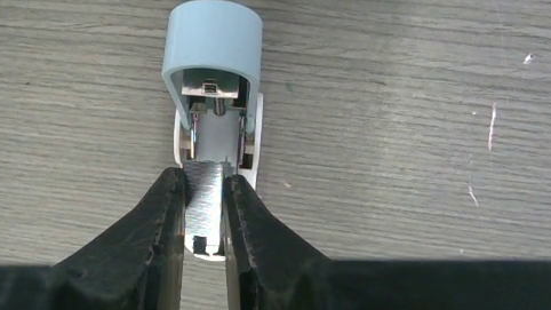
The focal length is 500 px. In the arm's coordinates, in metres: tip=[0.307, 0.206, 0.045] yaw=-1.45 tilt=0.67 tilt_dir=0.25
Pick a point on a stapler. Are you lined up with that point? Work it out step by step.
Stapler: at (214, 37)
Where the gripper would land if lowered vertically: (207, 174)
Gap right in the image ≈ 0.007 m
Gap up in the image ≈ 0.044 m
Image right, in the arm's axes = (cos(yaw), sin(yaw)) = (cos(-1.45), sin(-1.45)) = (0.121, -0.993)
Image up, in the arm's axes = (-sin(yaw), cos(yaw)) = (0.993, 0.121)
Move = gap right * image right + gap up * image up = 0.007 * (0.121, -0.993) + 0.044 * (0.993, 0.121) = (0.045, -0.002) m
Target = tip + move = (0.307, 0.206) + (0.045, -0.002) = (0.352, 0.204) m
Length of the move = sqrt(0.045^2 + (-0.002)^2) = 0.045 m
Lined up (within 0.02 m)? 0.045 >= 0.02, so no
